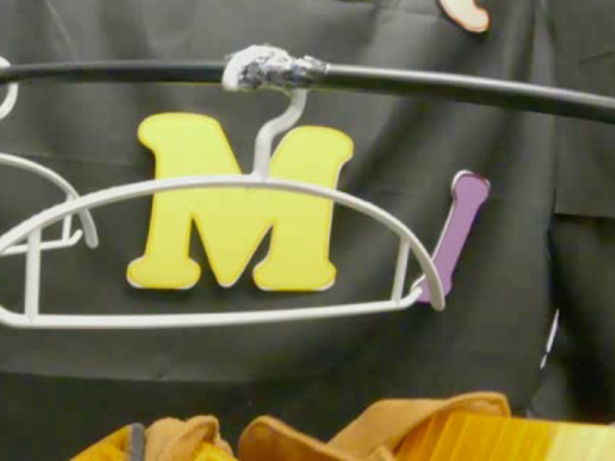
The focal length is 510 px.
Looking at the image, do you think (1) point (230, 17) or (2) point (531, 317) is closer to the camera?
(1) point (230, 17)

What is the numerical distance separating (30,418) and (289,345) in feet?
1.472

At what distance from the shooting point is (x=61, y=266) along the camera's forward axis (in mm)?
655

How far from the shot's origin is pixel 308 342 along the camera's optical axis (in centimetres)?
83.2

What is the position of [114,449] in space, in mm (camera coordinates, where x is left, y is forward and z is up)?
(47, 113, -67)

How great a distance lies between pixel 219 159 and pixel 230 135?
49 mm

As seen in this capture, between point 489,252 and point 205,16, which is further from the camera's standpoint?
point 489,252

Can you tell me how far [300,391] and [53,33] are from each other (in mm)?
789

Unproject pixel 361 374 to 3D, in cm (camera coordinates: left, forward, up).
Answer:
(-11.3, 90.1, -30.3)

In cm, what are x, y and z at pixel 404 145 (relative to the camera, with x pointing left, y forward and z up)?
(-17.9, 86.9, 16.7)

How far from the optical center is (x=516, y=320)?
93.2 centimetres

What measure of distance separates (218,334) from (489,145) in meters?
0.618

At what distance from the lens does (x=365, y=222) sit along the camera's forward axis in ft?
2.830

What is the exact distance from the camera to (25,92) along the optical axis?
23.86 inches

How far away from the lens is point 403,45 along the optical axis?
32.91 inches

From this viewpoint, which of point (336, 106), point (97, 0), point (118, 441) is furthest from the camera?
point (336, 106)

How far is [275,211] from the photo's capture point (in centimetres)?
77.6

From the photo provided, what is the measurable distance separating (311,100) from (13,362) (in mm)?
663

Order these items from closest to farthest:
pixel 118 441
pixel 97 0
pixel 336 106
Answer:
pixel 118 441
pixel 97 0
pixel 336 106

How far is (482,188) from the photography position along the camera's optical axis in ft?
2.916

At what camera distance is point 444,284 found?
0.903 m

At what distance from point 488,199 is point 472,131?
5.68 inches
